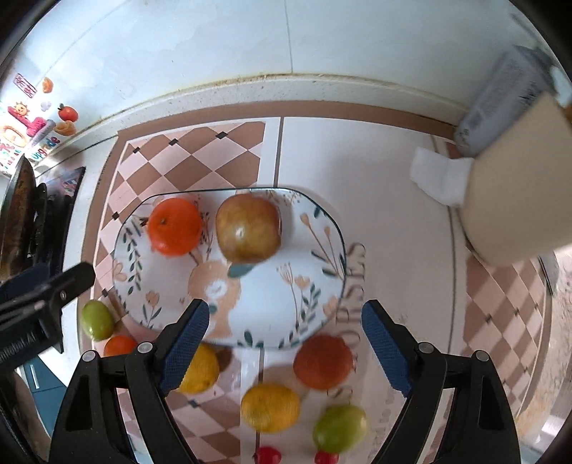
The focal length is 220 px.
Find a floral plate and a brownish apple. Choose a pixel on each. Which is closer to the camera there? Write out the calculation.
Floral plate: at (293, 307), depth ≈ 21.2 cm
Brownish apple: at (247, 227), depth ≈ 17.4 cm
Compare the depths: 17.4 < 21.2
Closer: brownish apple
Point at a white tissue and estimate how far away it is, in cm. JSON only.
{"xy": [440, 175], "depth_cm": 22.5}
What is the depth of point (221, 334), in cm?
19.9
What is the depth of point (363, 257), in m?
0.23
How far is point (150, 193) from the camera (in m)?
0.27
